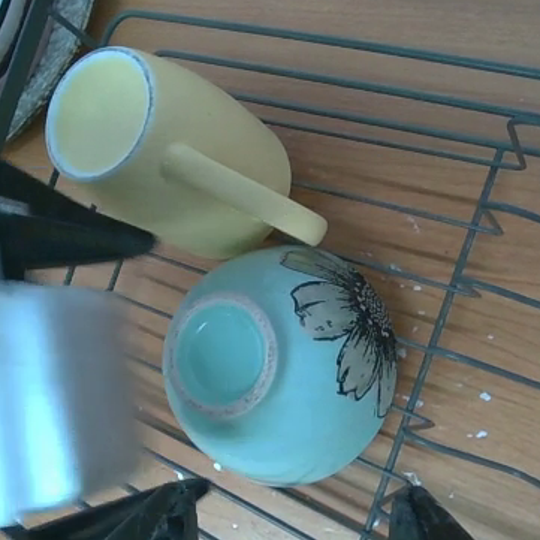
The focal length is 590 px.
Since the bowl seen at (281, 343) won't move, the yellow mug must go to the right in the image to meet it.
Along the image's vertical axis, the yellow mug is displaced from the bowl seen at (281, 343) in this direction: up.
